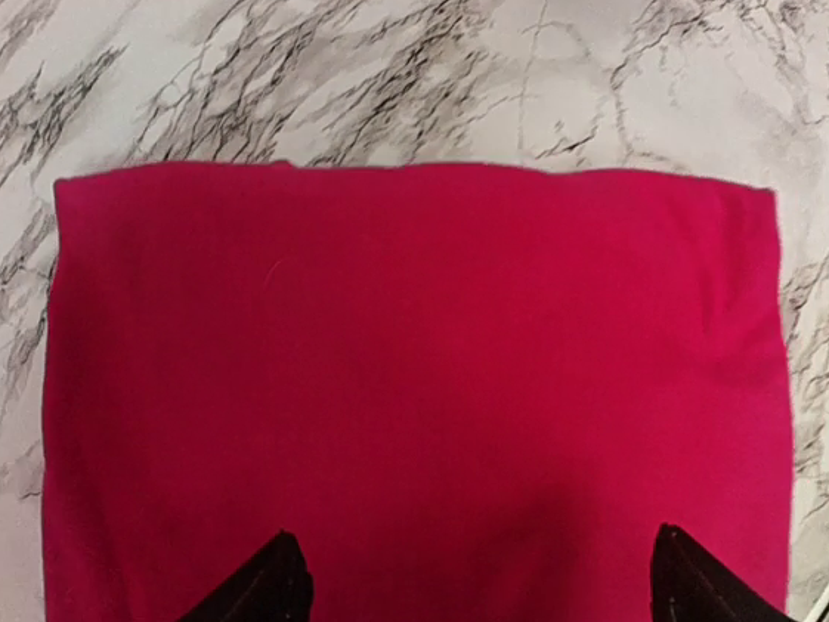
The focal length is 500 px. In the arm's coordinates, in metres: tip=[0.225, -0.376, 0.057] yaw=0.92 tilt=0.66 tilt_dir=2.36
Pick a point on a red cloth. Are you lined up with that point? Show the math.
Red cloth: at (461, 376)
Going straight down, the gripper lands at: (467, 529)
Gap right in the image ≈ -0.002 m
Gap up in the image ≈ 0.040 m
Image right, in the arm's axes = (cos(yaw), sin(yaw)) = (cos(0.92), sin(0.92)) = (0.606, 0.796)
Image up, in the arm's axes = (-sin(yaw), cos(yaw)) = (-0.796, 0.606)
Move = gap right × image right + gap up × image up = -0.002 × (0.606, 0.796) + 0.040 × (-0.796, 0.606) = (-0.033, 0.023) m
New position = tip + move = (0.225, -0.376) + (-0.033, 0.023) = (0.192, -0.353) m
Distance to move = √((-0.033)² + 0.023²) = 0.040 m
Lined up (within 0.02 m)? 0.040 ≥ 0.02, so no
